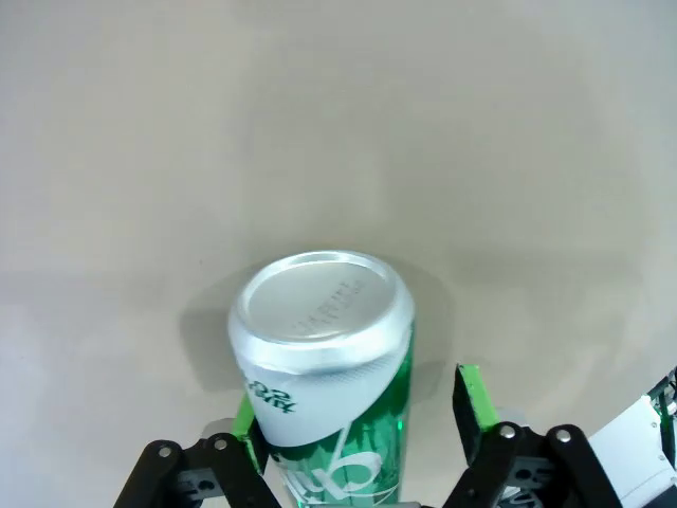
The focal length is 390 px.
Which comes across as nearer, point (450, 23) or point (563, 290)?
point (450, 23)

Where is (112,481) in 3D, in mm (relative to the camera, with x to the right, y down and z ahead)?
(-170, 169, 234)

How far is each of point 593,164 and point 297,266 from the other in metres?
0.127

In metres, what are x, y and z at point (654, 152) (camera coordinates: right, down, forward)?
(0.151, -0.052, 0.127)

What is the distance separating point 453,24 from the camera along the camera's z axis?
0.106 metres

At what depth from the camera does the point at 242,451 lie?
99 mm

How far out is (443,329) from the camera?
0.540 ft

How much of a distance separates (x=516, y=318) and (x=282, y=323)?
0.119 meters

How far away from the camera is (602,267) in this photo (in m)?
0.152

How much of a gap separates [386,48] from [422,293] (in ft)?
0.313

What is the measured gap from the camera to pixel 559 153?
0.418 feet

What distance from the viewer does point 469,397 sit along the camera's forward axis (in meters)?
0.114

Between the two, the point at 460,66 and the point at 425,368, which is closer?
the point at 460,66

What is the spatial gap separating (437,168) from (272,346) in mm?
83

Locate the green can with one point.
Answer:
[329,372]

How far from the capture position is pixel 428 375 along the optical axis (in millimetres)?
178

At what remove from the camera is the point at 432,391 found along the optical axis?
18.4 centimetres

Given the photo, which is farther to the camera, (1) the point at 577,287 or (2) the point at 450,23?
(1) the point at 577,287
